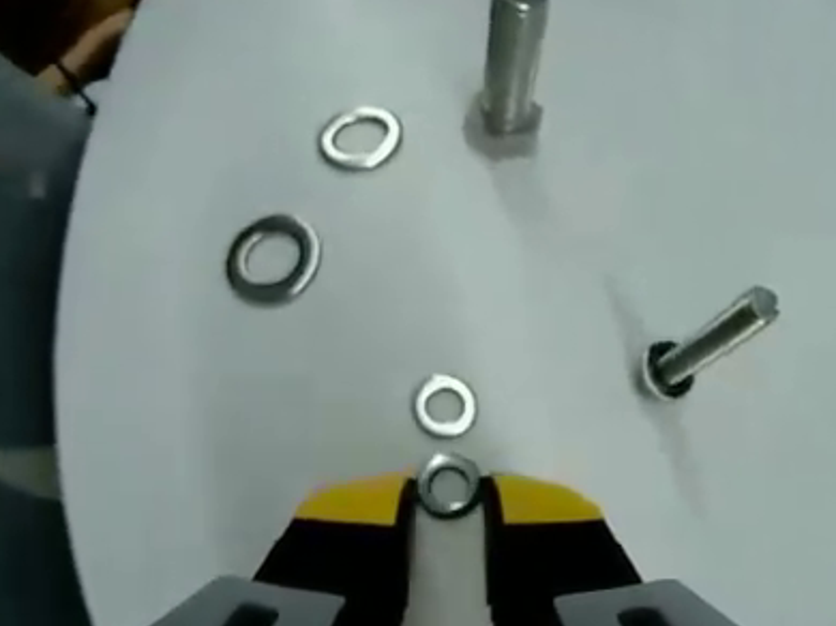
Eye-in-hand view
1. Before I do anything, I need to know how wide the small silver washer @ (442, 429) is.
approximately 1.8 cm
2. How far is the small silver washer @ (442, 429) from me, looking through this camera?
approximately 12.9 cm
